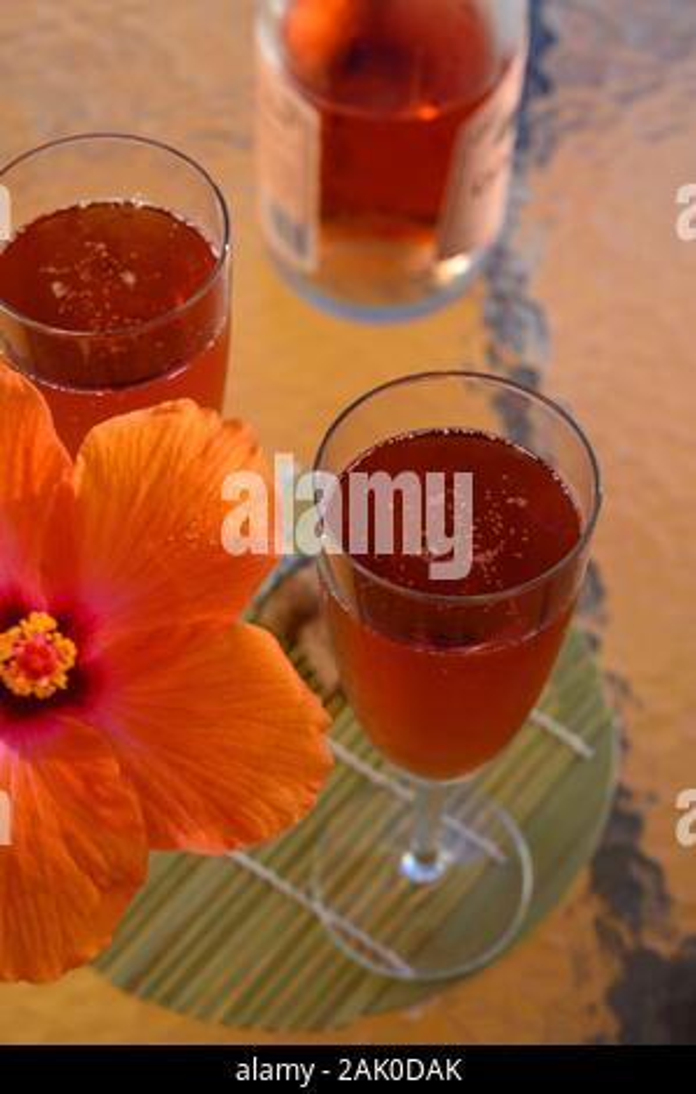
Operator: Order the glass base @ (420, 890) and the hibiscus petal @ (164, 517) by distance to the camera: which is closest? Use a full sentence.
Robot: In the depth comparison of the glass base @ (420, 890) and the hibiscus petal @ (164, 517), the closer one is the hibiscus petal.
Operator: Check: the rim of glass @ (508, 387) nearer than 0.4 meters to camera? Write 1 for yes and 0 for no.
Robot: 0
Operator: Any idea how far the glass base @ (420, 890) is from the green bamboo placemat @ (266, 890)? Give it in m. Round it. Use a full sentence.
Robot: The distance from the glass base @ (420, 890) to the green bamboo placemat @ (266, 890) is 0.04 meters.
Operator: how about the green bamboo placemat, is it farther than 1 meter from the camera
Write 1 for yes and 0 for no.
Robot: 0
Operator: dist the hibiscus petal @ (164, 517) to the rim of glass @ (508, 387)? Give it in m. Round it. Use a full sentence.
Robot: A straight line from the hibiscus petal @ (164, 517) to the rim of glass @ (508, 387) would be 0.10 meters long.
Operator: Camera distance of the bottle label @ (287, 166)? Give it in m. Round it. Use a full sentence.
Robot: In camera coordinates, the bottle label @ (287, 166) has a depth of 0.75 meters.
